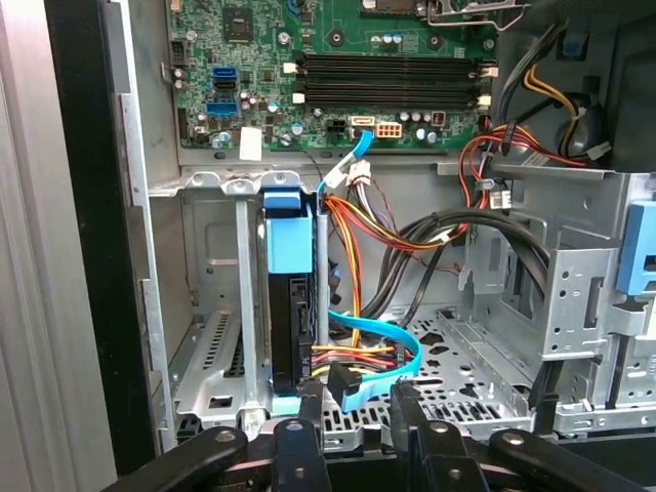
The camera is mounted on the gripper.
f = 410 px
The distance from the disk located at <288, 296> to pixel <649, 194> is 18.5 centimetres.
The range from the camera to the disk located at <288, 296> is 20.2 centimetres.
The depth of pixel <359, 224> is 27.5 centimetres.
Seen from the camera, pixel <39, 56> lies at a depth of 29.9 centimetres.
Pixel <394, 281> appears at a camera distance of 30.4 centimetres.
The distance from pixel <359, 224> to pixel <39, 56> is 27.0 centimetres.
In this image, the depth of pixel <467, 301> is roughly 37.8 centimetres.
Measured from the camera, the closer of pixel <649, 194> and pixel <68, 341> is pixel <649, 194>.
